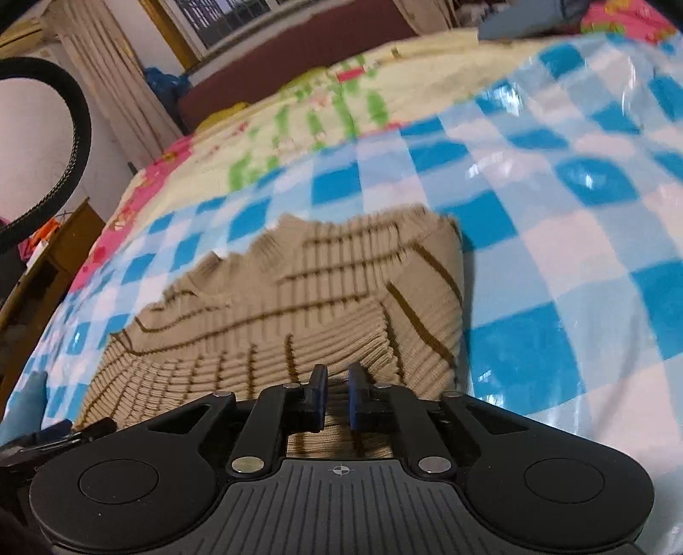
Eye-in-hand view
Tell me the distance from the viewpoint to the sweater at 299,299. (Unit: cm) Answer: 22.2cm.
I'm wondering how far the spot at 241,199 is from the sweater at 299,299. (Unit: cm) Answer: 26.5cm.
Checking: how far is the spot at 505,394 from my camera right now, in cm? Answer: 13.4cm.
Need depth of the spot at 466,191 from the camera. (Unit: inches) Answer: 9.1in.
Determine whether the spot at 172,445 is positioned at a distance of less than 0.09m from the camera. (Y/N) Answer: Y.
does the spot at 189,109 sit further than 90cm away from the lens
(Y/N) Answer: Y.
